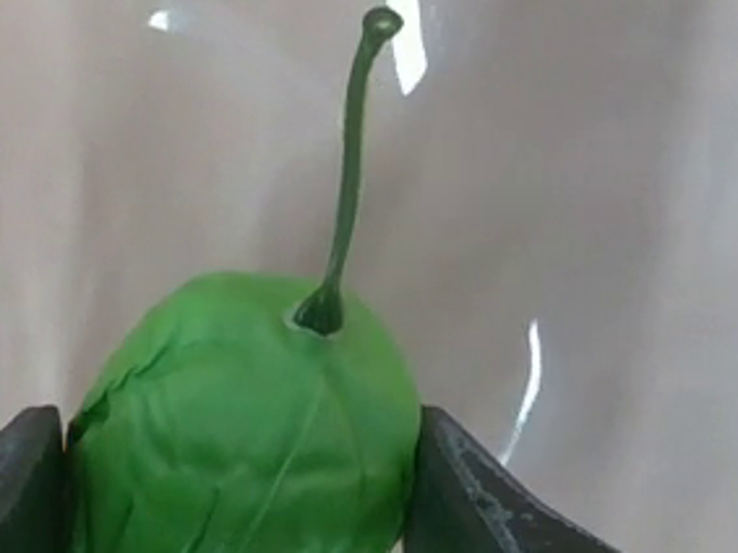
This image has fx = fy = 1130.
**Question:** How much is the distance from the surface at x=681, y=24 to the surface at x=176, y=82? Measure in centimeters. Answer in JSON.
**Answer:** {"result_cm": 8.0}

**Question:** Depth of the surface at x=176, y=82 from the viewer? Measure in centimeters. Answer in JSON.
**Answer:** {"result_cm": 18.7}

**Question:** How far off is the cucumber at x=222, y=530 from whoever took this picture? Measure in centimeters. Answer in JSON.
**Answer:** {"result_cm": 12.0}

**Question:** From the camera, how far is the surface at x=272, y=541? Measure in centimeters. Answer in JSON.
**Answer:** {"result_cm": 12.1}

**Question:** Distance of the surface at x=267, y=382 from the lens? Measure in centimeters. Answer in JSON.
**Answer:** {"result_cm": 11.9}

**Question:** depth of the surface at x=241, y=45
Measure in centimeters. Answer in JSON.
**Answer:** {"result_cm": 18.2}

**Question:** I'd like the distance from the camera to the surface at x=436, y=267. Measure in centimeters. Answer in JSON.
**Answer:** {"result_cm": 18.3}

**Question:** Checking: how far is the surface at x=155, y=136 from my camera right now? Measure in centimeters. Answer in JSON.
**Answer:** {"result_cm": 19.1}

